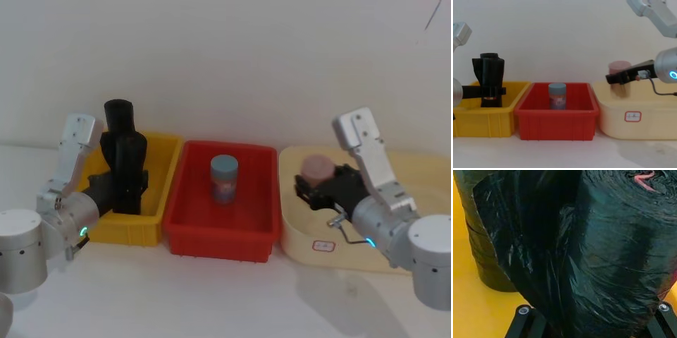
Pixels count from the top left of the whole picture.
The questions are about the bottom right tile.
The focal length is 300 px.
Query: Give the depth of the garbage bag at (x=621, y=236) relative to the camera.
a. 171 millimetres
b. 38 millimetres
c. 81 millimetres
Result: c
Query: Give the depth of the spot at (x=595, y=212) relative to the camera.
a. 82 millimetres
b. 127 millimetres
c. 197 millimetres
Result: a
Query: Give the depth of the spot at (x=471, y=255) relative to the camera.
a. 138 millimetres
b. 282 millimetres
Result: b
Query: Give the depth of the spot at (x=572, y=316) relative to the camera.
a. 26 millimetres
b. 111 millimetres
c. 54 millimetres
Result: b
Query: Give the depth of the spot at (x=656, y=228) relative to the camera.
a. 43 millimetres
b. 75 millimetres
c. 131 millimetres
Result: b
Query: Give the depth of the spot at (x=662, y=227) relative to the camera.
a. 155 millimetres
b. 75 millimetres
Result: b
